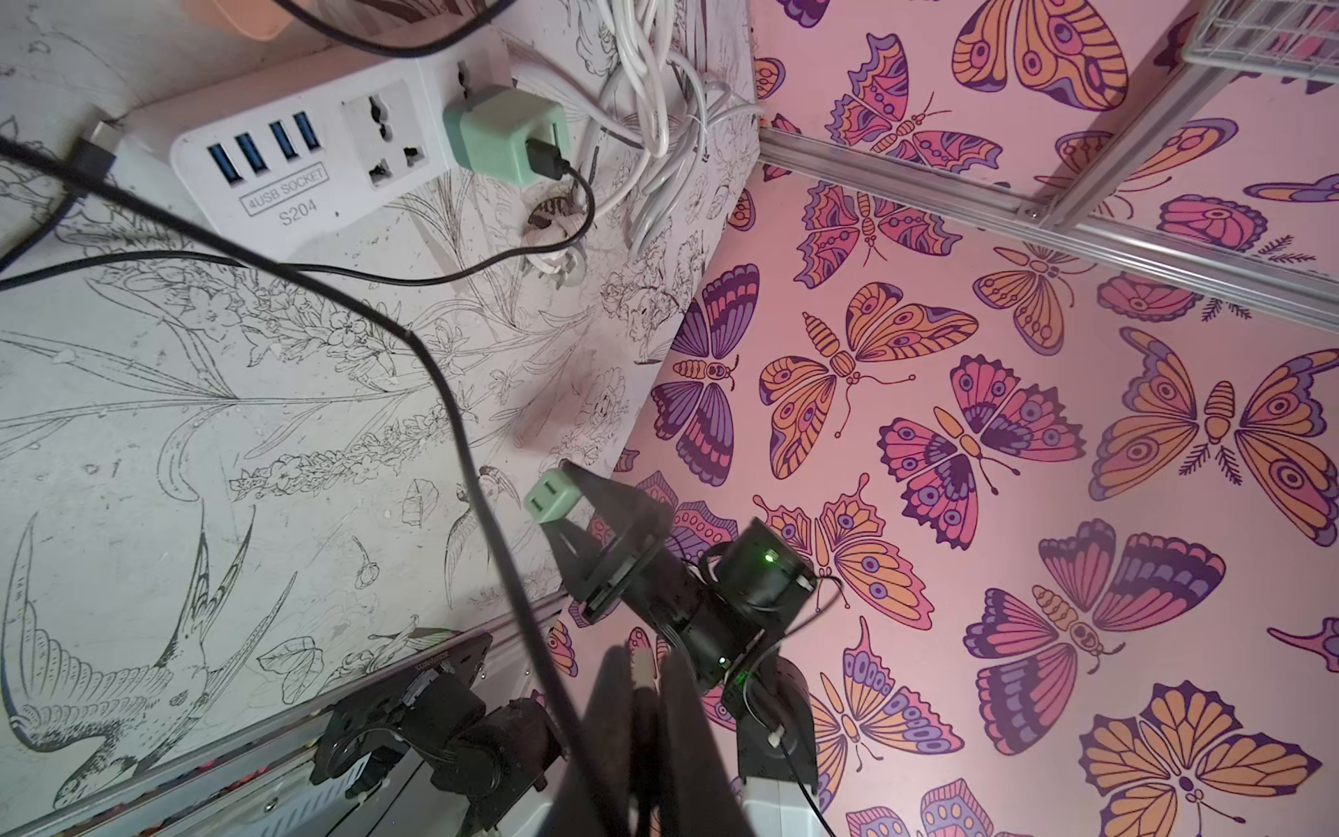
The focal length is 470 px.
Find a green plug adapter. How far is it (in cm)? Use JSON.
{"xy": [552, 496], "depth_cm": 40.9}
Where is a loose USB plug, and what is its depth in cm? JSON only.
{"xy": [95, 146], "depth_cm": 15.6}
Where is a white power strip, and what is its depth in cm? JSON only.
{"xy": [303, 154], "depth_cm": 18.5}
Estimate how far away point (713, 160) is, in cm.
58.4
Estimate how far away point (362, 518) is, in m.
0.326
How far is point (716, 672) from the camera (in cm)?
36.9
